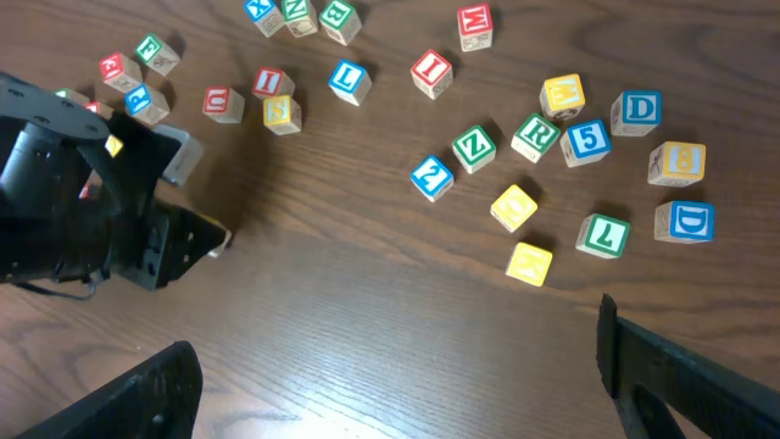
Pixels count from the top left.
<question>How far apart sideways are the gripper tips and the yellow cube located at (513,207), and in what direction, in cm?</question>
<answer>11.2cm to the right or so.</answer>
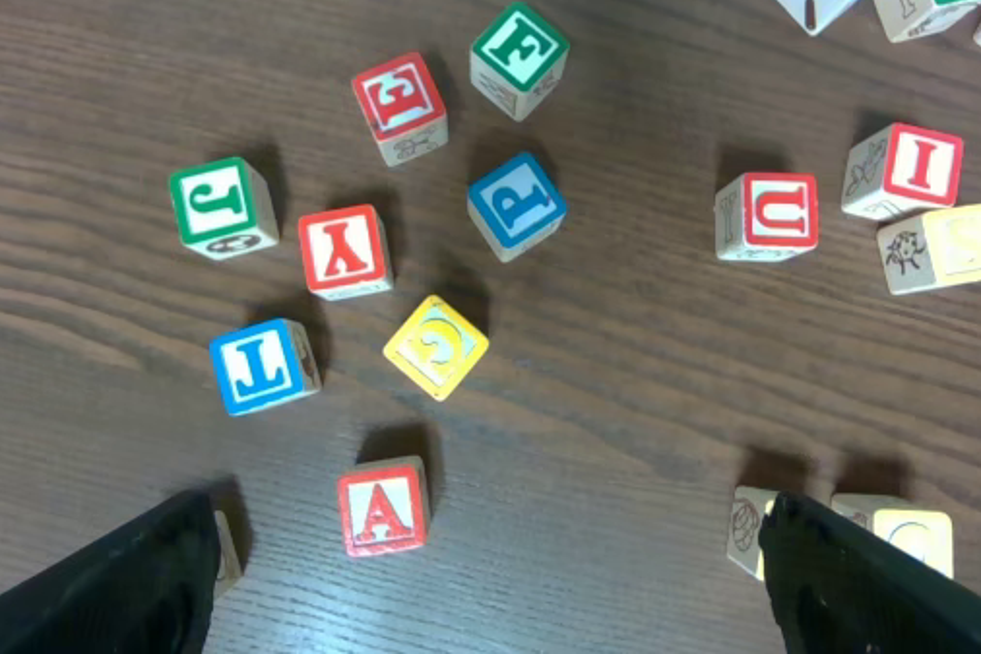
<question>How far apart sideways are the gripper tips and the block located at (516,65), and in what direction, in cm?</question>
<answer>1.3cm to the right or so.</answer>
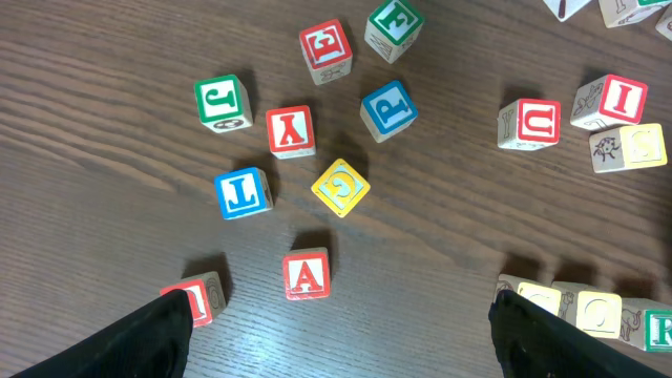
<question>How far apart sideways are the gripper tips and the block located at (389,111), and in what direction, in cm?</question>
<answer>3.5cm to the right or so.</answer>
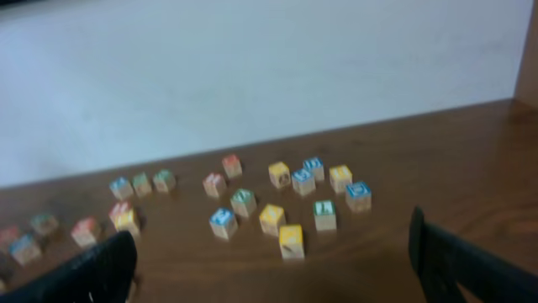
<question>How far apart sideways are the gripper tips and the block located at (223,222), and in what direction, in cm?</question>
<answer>6.7cm to the left or so.</answer>
